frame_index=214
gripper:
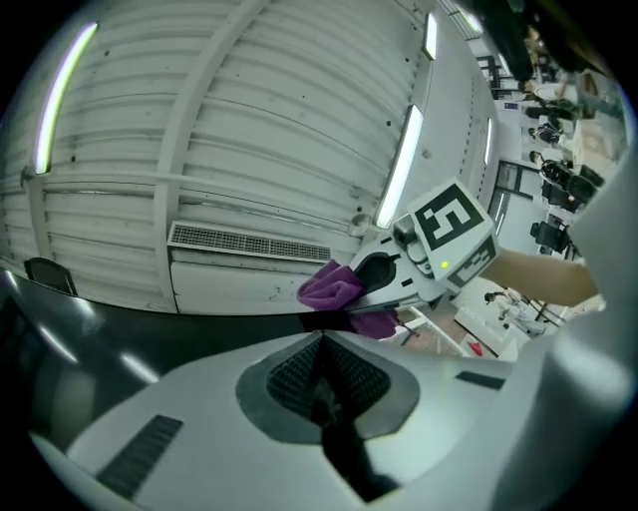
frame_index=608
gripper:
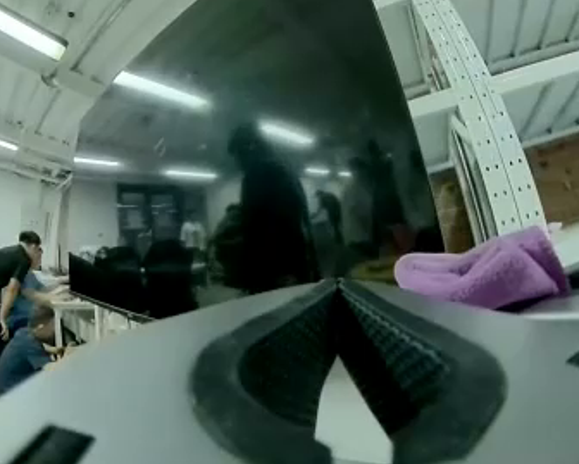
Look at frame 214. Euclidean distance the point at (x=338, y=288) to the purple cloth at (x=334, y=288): 4 mm
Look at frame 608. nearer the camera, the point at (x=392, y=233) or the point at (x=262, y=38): The point at (x=392, y=233)
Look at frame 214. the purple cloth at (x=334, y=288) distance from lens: 164 mm
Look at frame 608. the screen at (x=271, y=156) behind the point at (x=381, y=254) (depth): 72 mm
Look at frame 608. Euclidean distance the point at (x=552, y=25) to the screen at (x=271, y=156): 1353 mm
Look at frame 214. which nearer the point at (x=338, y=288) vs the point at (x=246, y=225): The point at (x=338, y=288)
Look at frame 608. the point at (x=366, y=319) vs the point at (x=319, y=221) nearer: The point at (x=366, y=319)
